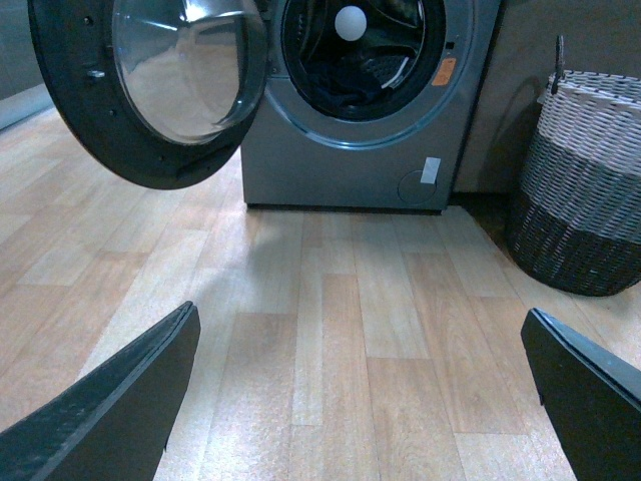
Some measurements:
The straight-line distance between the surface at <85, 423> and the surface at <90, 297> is 35.8 inches.
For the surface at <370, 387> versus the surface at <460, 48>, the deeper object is the surface at <460, 48>.
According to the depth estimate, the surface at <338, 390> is 27.5 inches from the camera.
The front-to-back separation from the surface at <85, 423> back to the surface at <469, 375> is 26.8 inches.
